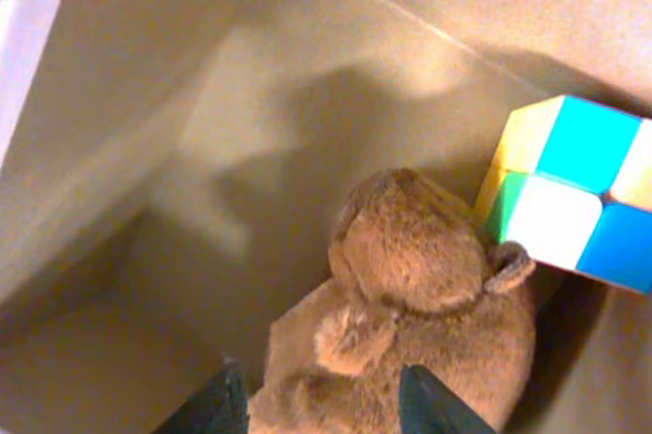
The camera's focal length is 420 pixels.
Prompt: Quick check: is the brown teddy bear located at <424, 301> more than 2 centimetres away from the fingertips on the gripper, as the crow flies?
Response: yes

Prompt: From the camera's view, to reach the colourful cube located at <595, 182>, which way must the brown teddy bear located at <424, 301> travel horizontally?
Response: right

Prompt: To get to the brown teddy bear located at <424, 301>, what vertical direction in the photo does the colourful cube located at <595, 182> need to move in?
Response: down

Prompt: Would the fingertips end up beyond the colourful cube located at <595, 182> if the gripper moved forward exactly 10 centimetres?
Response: yes

